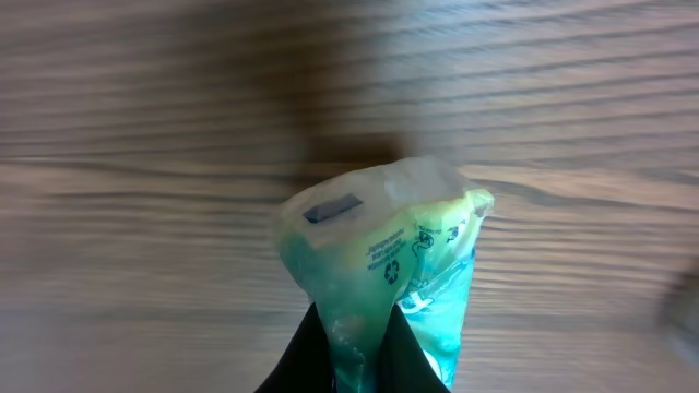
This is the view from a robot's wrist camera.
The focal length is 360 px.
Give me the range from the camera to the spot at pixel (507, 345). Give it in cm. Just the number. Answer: 17.3
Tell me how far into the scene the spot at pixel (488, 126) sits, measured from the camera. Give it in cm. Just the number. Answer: 12.5
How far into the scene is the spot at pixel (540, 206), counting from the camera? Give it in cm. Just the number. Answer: 13.9
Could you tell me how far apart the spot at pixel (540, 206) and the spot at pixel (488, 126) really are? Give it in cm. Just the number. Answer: 4.1
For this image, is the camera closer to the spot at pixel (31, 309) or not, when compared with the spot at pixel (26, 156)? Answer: No
